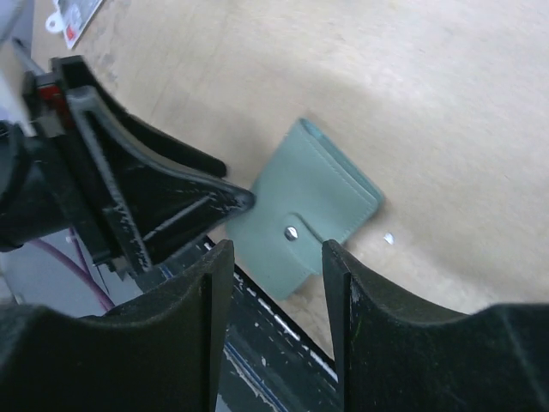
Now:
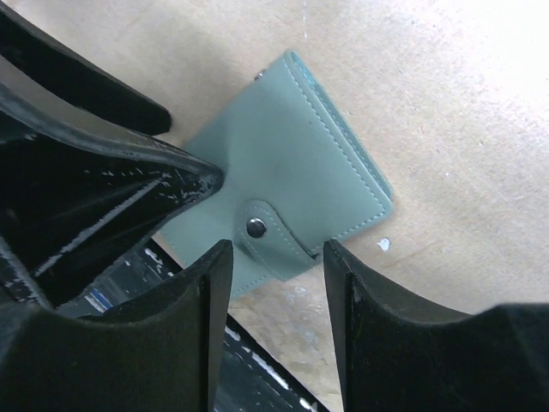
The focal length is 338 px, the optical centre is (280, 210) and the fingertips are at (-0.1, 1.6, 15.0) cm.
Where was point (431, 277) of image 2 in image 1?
[431, 258]
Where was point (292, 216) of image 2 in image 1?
[314, 222]
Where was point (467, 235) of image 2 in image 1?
[446, 219]
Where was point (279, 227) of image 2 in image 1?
[305, 231]
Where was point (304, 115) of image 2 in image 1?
[312, 153]
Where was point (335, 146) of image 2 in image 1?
[333, 170]
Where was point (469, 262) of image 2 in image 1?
[455, 240]
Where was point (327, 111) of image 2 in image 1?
[325, 149]
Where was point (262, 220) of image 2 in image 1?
[294, 227]
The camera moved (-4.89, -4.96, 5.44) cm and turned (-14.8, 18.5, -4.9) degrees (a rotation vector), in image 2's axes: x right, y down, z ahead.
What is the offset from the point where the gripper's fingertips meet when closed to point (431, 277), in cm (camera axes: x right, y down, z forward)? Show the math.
Same point in image 1: (431, 258)
Lens distortion: small
Corrected for the turn = (431, 258) rotated by (14.8, -18.5, 4.9) degrees = (312, 176)
Disparity in x = 312 - 431 = -119 px
Pixels from centre = 312 - 280 = 32 px
Depth = (focal length * move right - pixels from centre * move ahead) / disparity = (338 * (-4.89) - 32 * 5.44) / (-119) = (-1652.82 - 174.08) / (-119) = -1826.9 / (-119) = 15.4 cm
Right of the camera = (x - centre x) * depth / focal length = (431 - 280) * 15.4 / 338 = 6.9 cm
Down from the camera = (y - centre y) * depth / focal length = (277 - 210) * 15.4 / 338 = 3.1 cm
From the fingertips = (right, down, depth) - fingertips = (6.9, 3.1, 15.4) - (-0.1, 1.6, 15.0) = (7.0, 1.5, 0.4) cm
Is that point where the fingertips would close? no
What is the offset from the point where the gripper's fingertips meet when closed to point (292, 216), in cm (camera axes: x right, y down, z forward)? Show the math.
Same point in image 1: (314, 222)
Lens distortion: small
Corrected for the turn = (314, 222) rotated by (14.8, -18.5, 4.9) degrees = (205, 130)
Disparity in x = 205 - 292 = -87 px
Pixels from centre = 205 - 280 = -75 px
Depth = (focal length * move right - pixels from centre * move ahead) / disparity = (338 * (-4.89) - (-75) * 5.44) / (-87) = (-1652.82 - (-408)) / (-87) = -1244.82 / (-87) = 14.3 cm
Right of the camera = (x - centre x) * depth / focal length = (292 - 280) * 14.3 / 338 = 0.5 cm
Down from the camera = (y - centre y) * depth / focal length = (216 - 210) * 14.3 / 338 = 0.3 cm
From the fingertips = (right, down, depth) - fingertips = (0.5, 0.3, 14.3) - (-0.1, 1.6, 15.0) = (0.6, -1.3, -0.7) cm
Is that point where the fingertips would close? maybe
